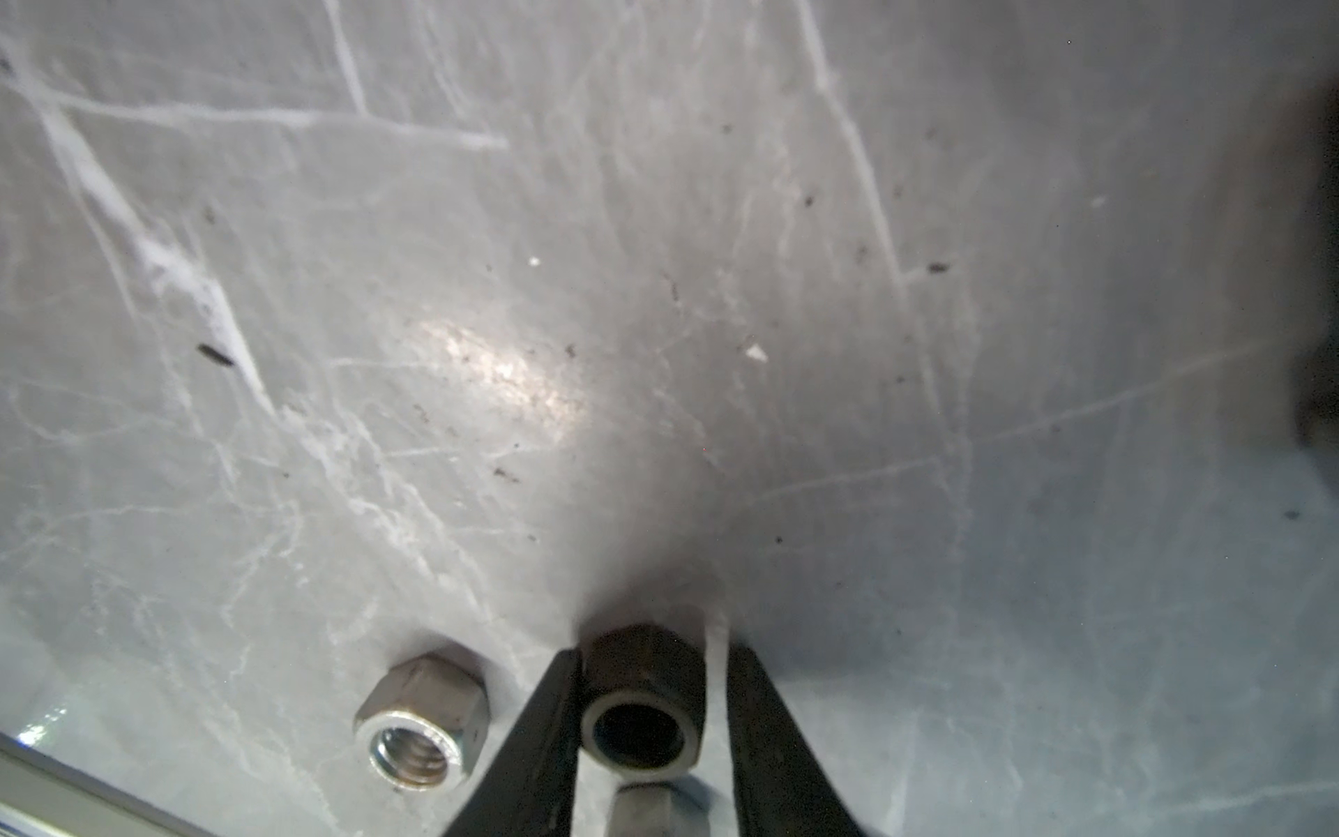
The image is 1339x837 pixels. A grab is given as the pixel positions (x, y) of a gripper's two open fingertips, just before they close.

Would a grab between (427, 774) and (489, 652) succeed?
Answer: Yes

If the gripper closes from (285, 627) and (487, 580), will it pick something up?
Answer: No

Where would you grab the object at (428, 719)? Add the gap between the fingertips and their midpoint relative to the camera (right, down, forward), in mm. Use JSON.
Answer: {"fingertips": [[335, 657], [529, 756]], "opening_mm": 48, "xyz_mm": [-49, 63, 105]}

